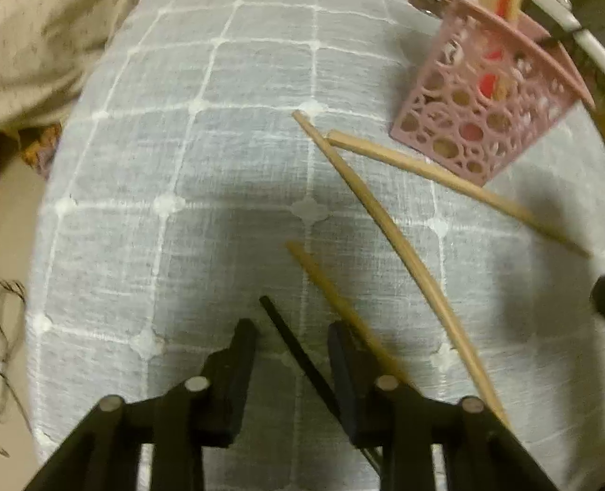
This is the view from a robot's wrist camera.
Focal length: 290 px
[request] the cloth at x=219, y=159 or the black chopstick at x=299, y=353 nearer to camera
[reply] The black chopstick
[request] the point at x=209, y=372 or the point at x=404, y=228 nearer to camera
[reply] The point at x=209, y=372
[request] What is the direct line distance between the point at x=209, y=372 and the black chopstick at x=299, y=353? No need to be exact.
[reply] 2 inches
[request] Estimate how far from the lens the point at x=438, y=256 is. No need to be exact.
[reply] 5 inches
[request] At what distance from the camera does the point at x=438, y=319 appear? No need to be exact.
[reply] 5 inches
[request] How far off is the point at x=136, y=221 from whoever took this picture? No need to be exact.
[reply] 5 inches
[request] Say the depth of the point at x=83, y=261. No need to be exact.
[reply] 5 inches
